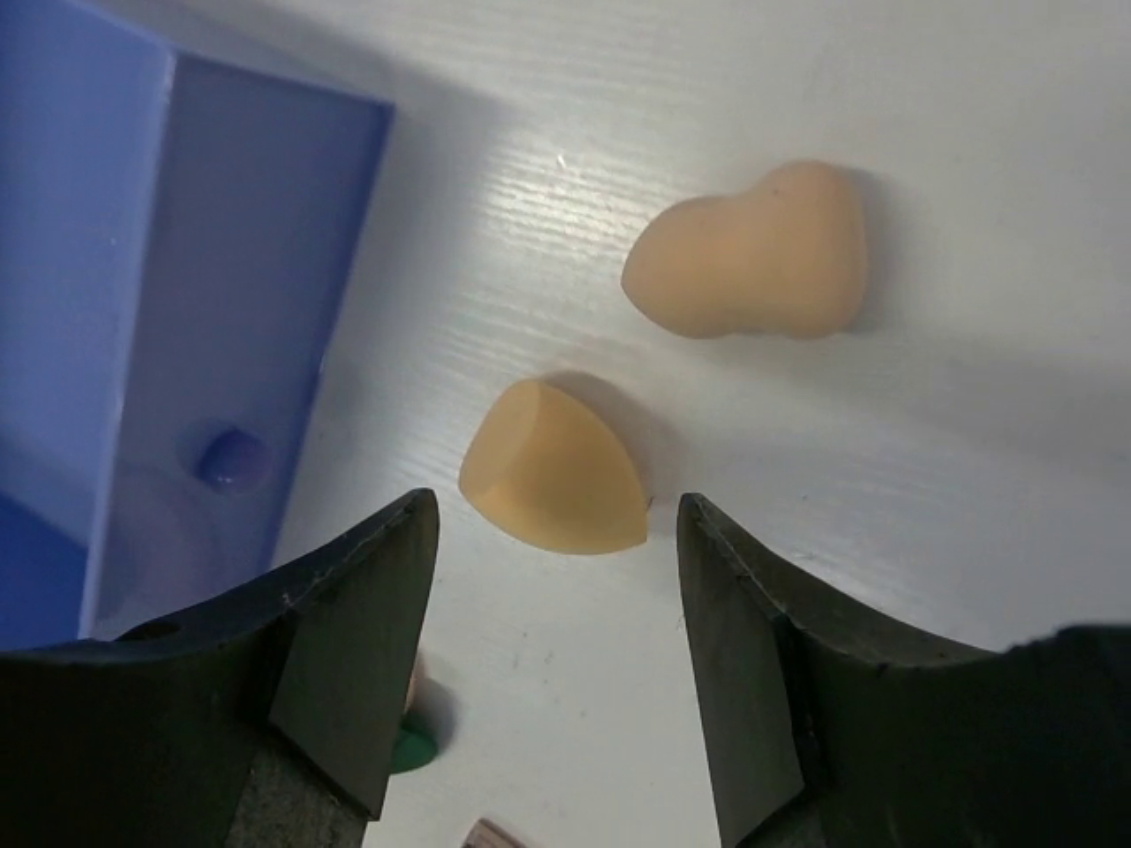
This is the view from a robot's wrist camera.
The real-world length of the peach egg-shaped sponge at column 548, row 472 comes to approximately 2.1 inches.
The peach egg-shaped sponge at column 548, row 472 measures 1.5 inches across.
